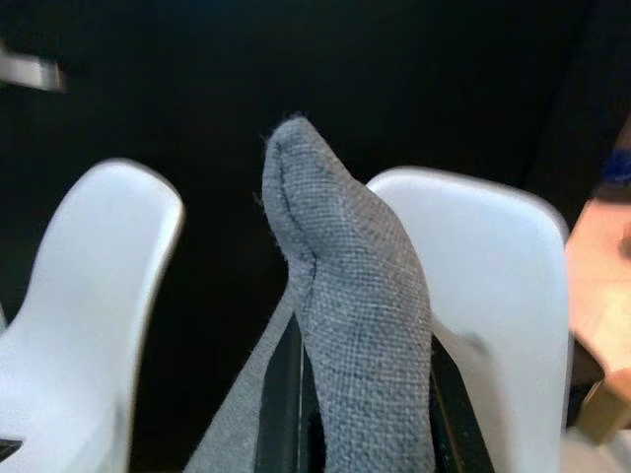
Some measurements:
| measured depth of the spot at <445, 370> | 6.9 centimeters |
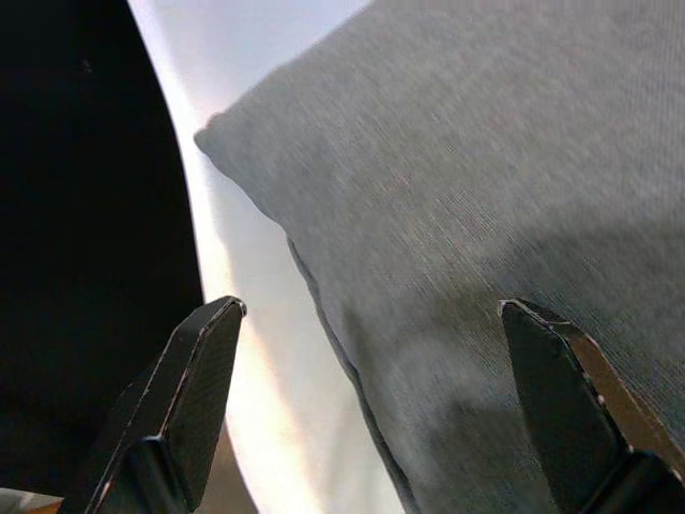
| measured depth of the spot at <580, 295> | 10.9 centimeters |
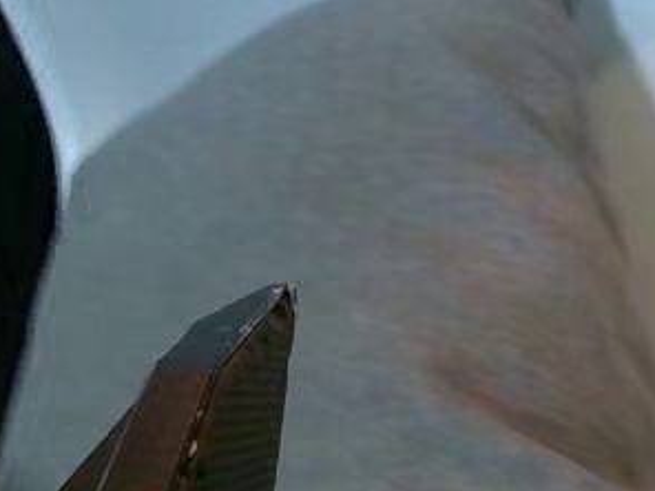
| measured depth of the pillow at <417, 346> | 22.9 centimeters |
